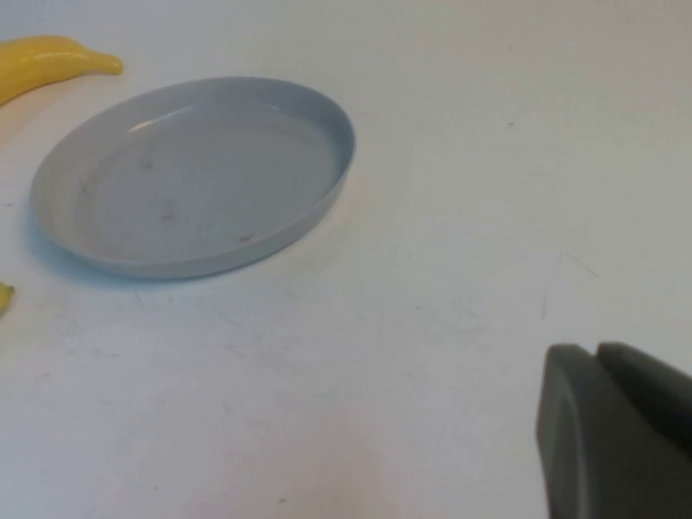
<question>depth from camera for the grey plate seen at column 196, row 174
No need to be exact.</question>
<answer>Estimated at 40 centimetres.</answer>
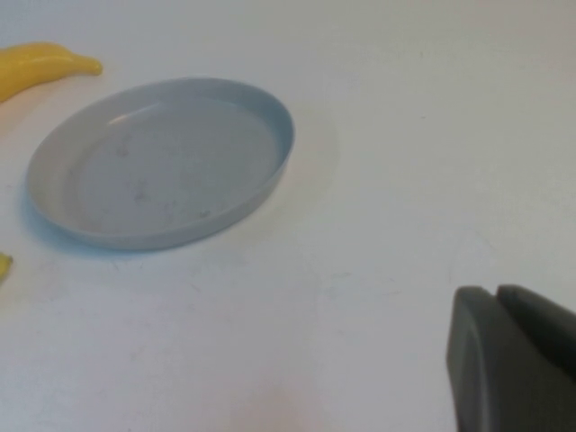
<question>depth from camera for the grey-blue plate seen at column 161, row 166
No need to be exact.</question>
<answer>Estimated at 39 centimetres.</answer>
